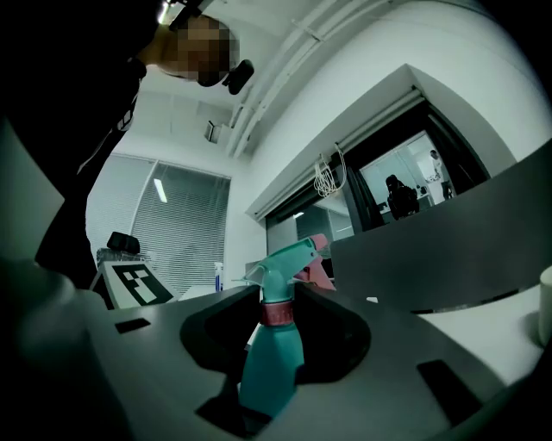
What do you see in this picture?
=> A wide-angle view shows a teal spray bottle between black gripper jaws, with a person in dark clothes leaning in at the upper left and a white-walled room with blinds and windows behind.
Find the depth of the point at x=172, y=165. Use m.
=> 1.52m
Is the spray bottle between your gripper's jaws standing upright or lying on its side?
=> Standing upright
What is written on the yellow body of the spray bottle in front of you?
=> The spray bottle's body is teal rather than yellow, and no writing can be seen on it.
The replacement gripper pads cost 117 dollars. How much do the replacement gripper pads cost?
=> The replacement gripper pads cost 117 dollars.
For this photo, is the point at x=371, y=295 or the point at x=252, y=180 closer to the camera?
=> The point at x=371, y=295
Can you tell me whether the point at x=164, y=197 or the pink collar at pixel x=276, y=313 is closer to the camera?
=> The pink collar at pixel x=276, y=313
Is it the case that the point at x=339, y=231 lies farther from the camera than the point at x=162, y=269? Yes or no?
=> Yes
